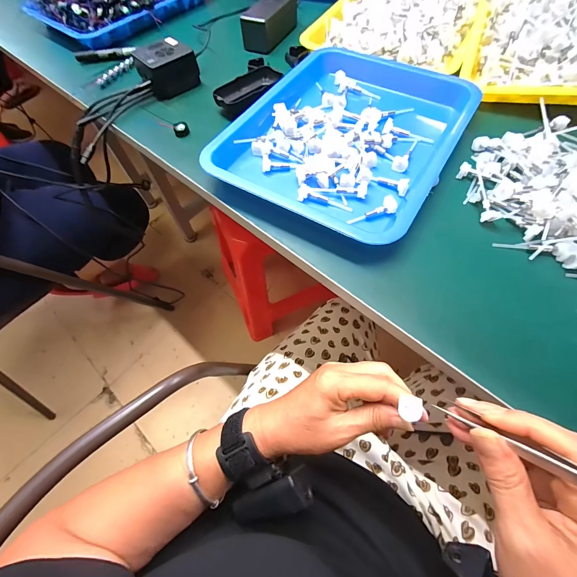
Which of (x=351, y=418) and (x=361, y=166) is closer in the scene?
(x=351, y=418)

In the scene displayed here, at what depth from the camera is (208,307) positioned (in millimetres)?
1175

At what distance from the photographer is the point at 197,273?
1216 millimetres

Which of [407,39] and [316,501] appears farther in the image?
[407,39]

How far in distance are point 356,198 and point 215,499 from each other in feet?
1.118

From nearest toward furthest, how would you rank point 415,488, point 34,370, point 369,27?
point 415,488 → point 369,27 → point 34,370

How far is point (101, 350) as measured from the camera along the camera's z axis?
3.548ft

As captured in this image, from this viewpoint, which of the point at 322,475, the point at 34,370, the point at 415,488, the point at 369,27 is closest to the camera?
the point at 322,475

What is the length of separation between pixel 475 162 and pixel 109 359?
1193 millimetres

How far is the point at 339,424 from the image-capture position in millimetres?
235

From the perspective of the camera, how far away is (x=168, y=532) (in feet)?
0.857

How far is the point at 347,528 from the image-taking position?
0.947 feet

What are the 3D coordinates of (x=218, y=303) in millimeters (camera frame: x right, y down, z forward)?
(-275, 60, 1164)

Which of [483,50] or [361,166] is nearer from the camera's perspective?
[361,166]

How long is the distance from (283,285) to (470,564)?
3.115 feet

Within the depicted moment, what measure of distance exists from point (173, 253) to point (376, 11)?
107.6 centimetres

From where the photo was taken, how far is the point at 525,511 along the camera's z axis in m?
0.166

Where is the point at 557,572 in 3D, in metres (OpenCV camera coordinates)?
(0.137, 0.144, 0.150)

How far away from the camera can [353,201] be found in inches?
13.83

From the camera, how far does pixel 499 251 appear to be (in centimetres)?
31.7

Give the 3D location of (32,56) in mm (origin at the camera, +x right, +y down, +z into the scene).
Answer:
(-733, -663, 846)

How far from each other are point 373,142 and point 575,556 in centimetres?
40.1

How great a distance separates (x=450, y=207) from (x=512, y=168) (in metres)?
0.096
